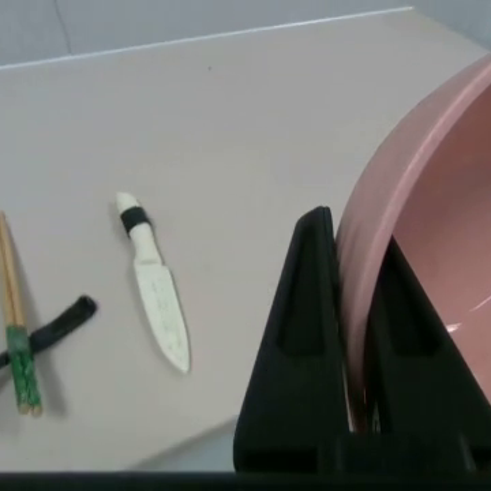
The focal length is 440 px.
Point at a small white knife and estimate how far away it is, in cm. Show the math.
Pixel: (158, 289)
Edges: (136, 287), (172, 277)
Size in the image = sqrt((172 - 136)^2 + (287 - 277)^2) = 37 px
Physical size ≈ 2.9 cm
Depth = focal length * physical size / size in the image = 440 * 2.9 / 37 = 34.5 cm
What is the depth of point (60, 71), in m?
0.62
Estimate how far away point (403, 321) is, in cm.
8.7
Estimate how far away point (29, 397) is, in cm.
27.5
